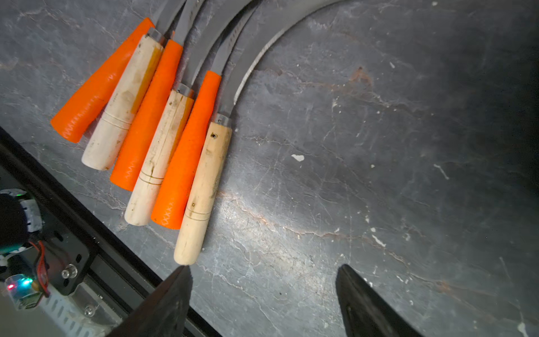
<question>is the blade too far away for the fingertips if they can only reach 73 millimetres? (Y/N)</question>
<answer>Y</answer>
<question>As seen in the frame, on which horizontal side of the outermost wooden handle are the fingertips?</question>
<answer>Right</answer>
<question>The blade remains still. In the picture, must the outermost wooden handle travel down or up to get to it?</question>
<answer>Up</answer>
